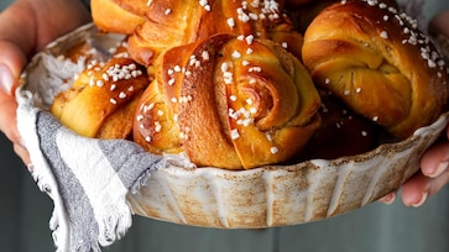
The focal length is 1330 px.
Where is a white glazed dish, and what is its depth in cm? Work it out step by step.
Location: (269, 180)
Edges: (20, 84), (413, 173)
Size in the image = sqrt((413 - 20)^2 + (173 - 84)^2) = 403 px
True size: about 22.2 cm
Distance = focal length * true size / size in the image = 1330 * 22.2 / 403 = 73.3 cm
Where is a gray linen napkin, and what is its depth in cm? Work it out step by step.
Location: (82, 185)
Edges: (22, 94), (106, 245)
Size in the image = sqrt((106 - 22)^2 + (245 - 94)^2) = 173 px
True size: about 9.5 cm
Distance = focal length * true size / size in the image = 1330 * 9.5 / 173 = 73.0 cm
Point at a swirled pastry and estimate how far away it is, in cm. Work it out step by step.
Location: (228, 103)
Edges: (139, 105), (319, 103)
Size in the image = sqrt((319 - 139)^2 + (105 - 103)^2) = 180 px
True size: about 9.7 cm
Distance = focal length * true size / size in the image = 1330 * 9.7 / 180 = 71.7 cm
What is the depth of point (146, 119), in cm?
72.9
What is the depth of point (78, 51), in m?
0.860
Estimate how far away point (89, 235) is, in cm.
73.1
